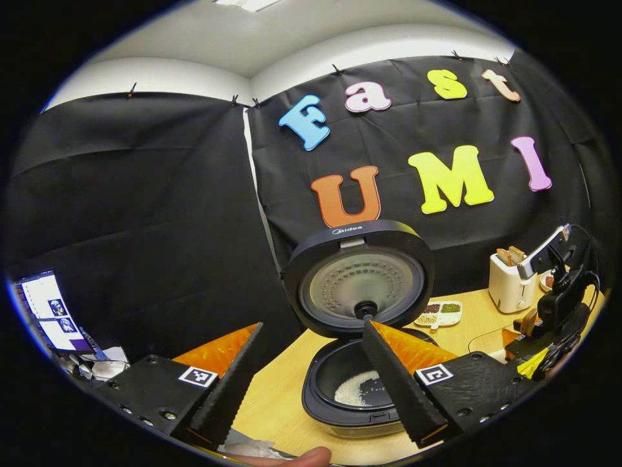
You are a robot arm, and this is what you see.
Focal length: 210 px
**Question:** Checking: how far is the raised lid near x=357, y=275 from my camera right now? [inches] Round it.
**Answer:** around 11 in

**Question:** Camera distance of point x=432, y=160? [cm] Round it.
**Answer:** around 66 cm

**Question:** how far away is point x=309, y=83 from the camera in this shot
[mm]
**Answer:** around 891 mm

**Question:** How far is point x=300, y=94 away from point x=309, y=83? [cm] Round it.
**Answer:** around 10 cm

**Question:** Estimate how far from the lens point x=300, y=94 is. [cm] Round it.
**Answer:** around 92 cm

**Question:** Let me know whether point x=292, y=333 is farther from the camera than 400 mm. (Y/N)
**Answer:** Y

